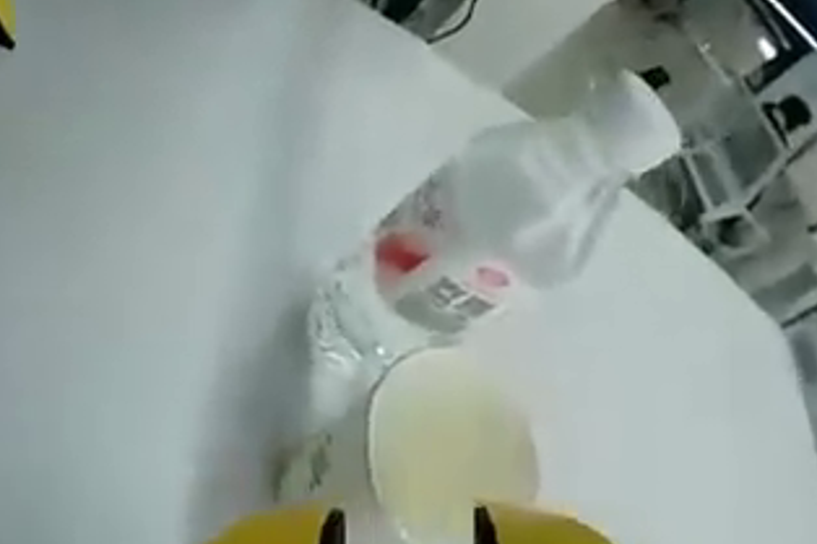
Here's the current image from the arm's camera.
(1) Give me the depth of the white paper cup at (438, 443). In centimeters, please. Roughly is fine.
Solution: 17
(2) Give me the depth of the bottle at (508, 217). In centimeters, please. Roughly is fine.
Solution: 18
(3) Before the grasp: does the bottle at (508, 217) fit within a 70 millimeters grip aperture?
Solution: yes
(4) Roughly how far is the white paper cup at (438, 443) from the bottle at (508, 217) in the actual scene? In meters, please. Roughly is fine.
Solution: 0.08
